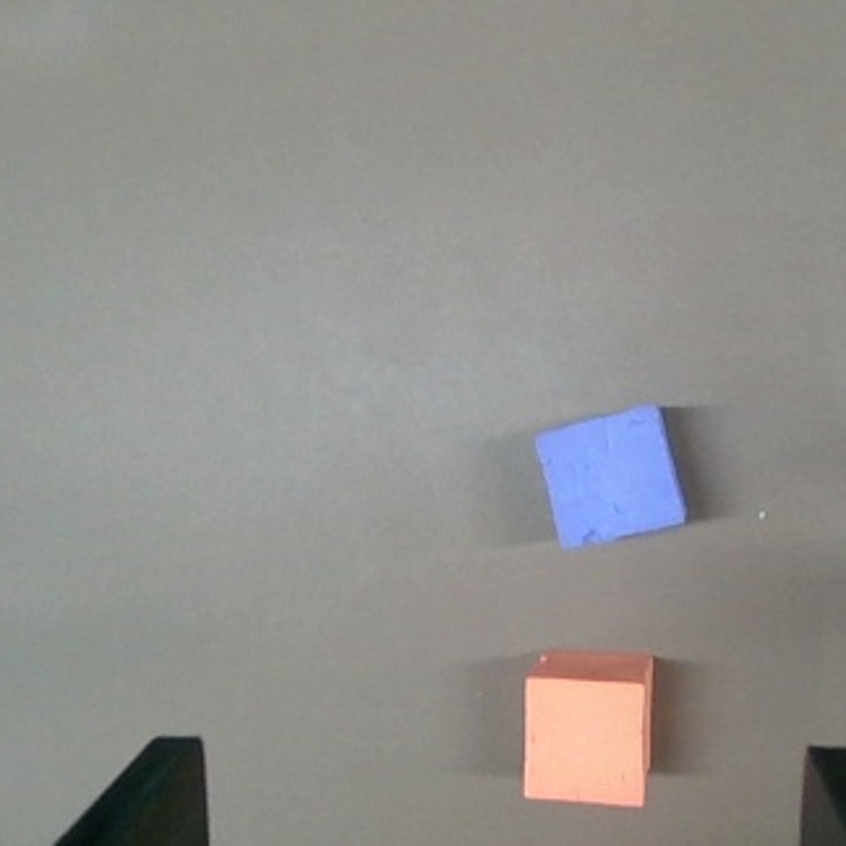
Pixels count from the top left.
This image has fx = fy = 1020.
Going straight from the purple-blue cube at pixel x=609, y=473 to the block at pixel x=588, y=698 covers 0.109 m.
The purple-blue cube has a width of 0.061 m.
The purple-blue cube sits 0.492 m from the camera.
